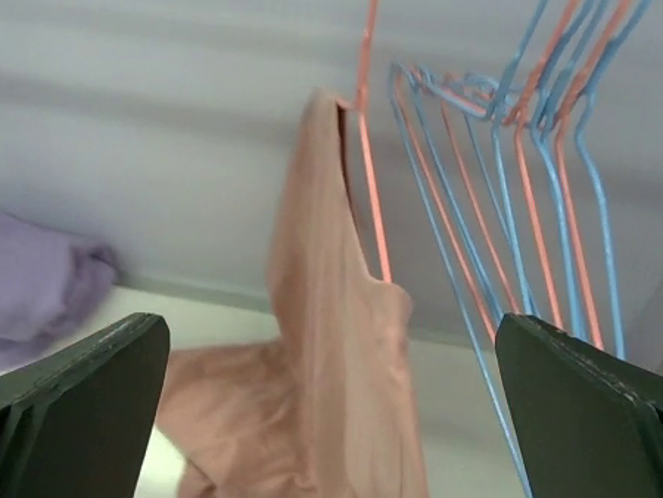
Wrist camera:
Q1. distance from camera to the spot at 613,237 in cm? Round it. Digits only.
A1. 65

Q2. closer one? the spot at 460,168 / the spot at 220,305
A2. spot at 460,168

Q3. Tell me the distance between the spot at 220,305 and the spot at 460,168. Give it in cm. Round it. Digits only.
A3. 36

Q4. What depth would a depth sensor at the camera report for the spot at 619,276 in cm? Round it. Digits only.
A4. 68

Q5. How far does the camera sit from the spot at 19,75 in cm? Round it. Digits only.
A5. 62

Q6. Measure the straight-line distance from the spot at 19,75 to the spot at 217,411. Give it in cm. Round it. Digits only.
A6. 42

